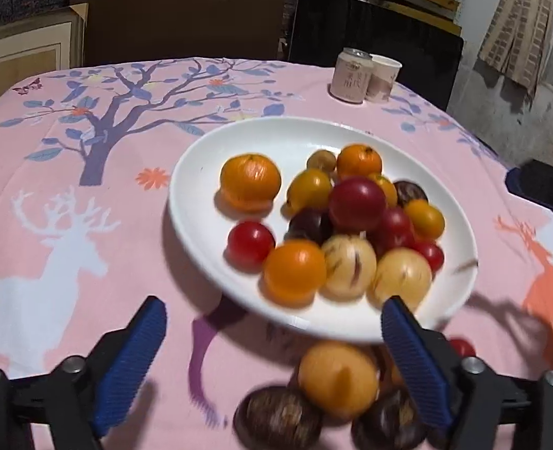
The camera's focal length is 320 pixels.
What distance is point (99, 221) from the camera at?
8.8 inches
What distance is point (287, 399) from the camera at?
5.4 inches
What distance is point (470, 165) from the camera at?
16.3 inches
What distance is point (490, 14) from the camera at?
45.1 inches
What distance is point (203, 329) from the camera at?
7.1 inches
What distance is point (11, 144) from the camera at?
10.7 inches
